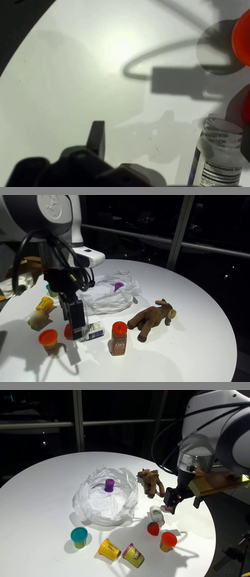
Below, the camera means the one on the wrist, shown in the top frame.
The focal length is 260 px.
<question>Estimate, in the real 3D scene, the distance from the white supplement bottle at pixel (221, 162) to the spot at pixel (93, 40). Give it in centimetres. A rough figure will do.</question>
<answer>Around 18 cm.</answer>
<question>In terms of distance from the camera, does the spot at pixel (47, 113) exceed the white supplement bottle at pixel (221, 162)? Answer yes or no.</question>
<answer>Yes.</answer>
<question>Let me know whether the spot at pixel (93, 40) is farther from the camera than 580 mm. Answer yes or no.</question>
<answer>No.</answer>
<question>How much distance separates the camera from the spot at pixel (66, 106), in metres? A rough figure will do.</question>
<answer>Around 0.30 m.</answer>
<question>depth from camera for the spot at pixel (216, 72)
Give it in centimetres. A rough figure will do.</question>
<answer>Around 26 cm.</answer>
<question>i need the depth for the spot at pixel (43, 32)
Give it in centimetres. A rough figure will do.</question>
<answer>Around 28 cm.</answer>
